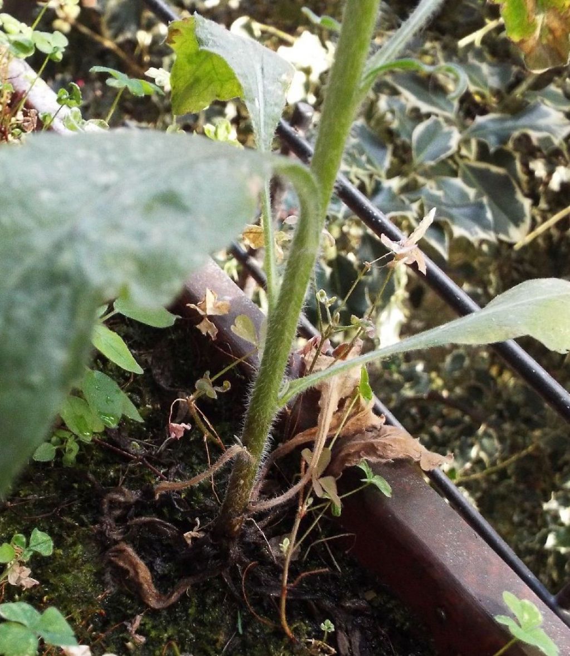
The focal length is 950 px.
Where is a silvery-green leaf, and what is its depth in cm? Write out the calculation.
Position in the image: (227, 74)
Edges: (168, 37), (282, 108)
Apparent size = √((282 − 168)² + (108 − 37)²) = 134 px
Physical size ≈ 5.0 cm
Distance from the camera = focal length × physical size ÷ apparent size = 950 × 5.0 ÷ 134 = 35.4 cm
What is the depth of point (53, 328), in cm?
20.4
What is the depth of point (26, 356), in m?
0.203
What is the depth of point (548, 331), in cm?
31.0
